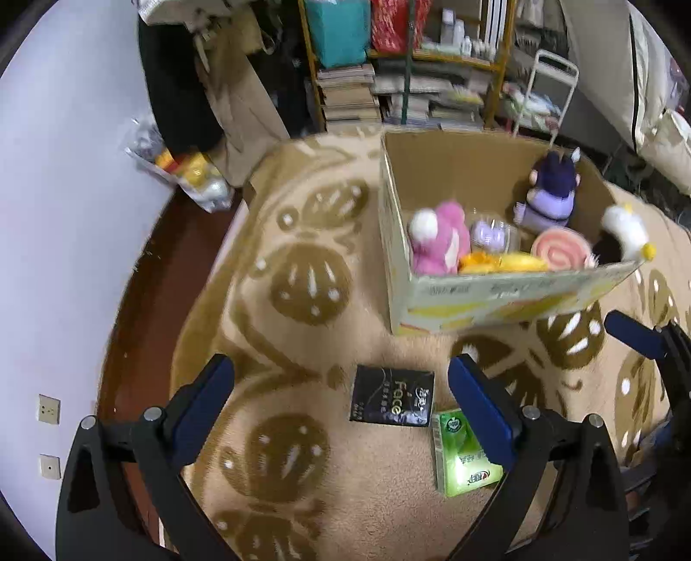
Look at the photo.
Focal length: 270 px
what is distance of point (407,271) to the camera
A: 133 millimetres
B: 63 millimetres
A
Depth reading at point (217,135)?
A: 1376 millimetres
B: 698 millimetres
B
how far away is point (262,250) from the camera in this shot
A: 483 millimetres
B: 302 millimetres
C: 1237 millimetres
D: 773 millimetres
B
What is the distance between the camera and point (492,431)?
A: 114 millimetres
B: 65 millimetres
B
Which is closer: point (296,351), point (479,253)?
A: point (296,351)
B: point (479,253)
B
